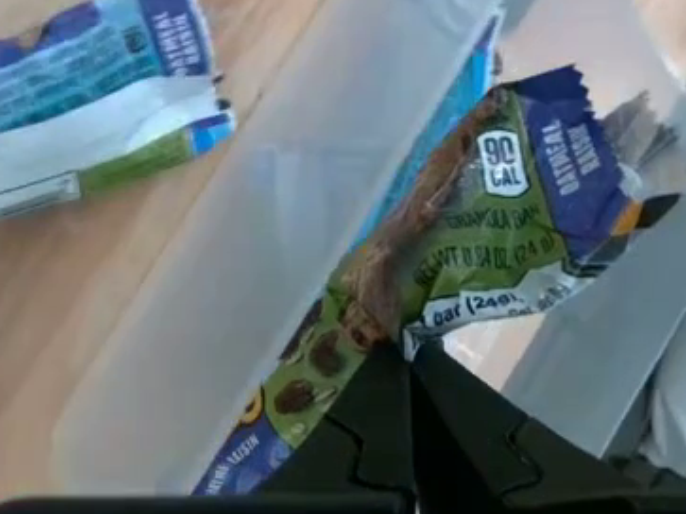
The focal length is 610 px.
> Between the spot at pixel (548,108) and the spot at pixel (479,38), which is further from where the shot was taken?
The spot at pixel (479,38)
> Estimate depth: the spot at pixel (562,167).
93 mm
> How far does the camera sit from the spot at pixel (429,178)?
102 mm
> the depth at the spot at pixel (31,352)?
153 mm
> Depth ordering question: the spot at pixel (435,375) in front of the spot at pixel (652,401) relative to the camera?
Yep
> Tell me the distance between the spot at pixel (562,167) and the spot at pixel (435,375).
37 mm
